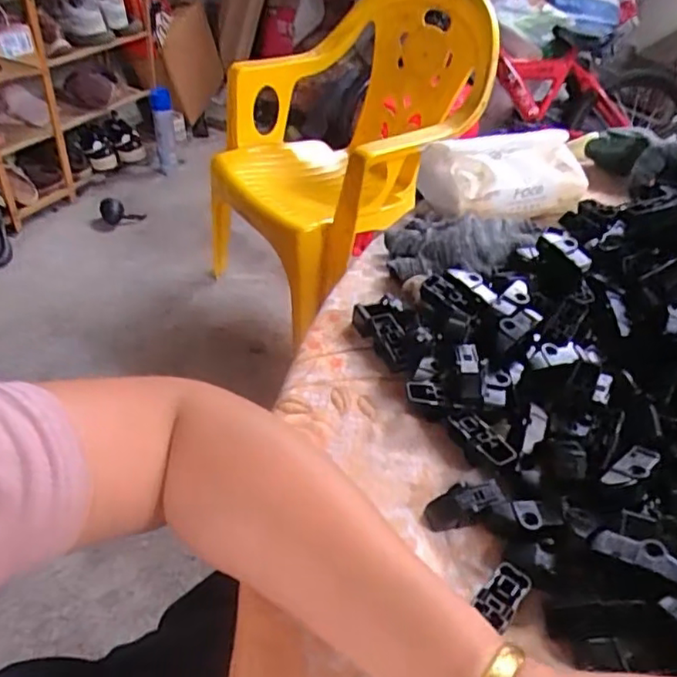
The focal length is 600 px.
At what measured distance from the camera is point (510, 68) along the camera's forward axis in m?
1.956

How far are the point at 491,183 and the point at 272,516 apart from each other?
390 mm

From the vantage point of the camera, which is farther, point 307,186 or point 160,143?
point 160,143

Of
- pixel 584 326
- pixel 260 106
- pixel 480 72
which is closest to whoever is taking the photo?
pixel 584 326

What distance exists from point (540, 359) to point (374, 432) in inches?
4.67

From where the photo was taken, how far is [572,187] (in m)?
0.580

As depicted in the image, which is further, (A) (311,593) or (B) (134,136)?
(B) (134,136)

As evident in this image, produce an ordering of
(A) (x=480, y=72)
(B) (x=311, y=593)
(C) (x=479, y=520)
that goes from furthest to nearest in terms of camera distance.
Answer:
(A) (x=480, y=72) > (C) (x=479, y=520) > (B) (x=311, y=593)

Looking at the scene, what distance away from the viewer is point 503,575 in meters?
0.303

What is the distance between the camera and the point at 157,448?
0.298 meters

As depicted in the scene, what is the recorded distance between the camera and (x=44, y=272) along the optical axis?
1620mm

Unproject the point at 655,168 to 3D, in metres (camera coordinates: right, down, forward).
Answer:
(0.312, -0.168, 0.595)

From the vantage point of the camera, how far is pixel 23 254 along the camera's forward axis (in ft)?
5.325

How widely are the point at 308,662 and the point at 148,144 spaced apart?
5.964 feet

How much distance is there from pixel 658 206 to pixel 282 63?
43.24 inches

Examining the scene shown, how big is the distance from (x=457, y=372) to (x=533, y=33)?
75.94 inches

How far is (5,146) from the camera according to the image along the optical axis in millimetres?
1543

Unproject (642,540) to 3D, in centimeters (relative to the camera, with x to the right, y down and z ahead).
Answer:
(15.0, 10.0, 29.8)

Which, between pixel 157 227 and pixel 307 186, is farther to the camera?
pixel 157 227

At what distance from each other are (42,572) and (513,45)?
6.232ft

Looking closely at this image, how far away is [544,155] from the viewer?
58.6 cm

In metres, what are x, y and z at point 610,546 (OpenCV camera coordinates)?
(0.134, 0.103, 0.298)

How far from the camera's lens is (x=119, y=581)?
1.050 meters
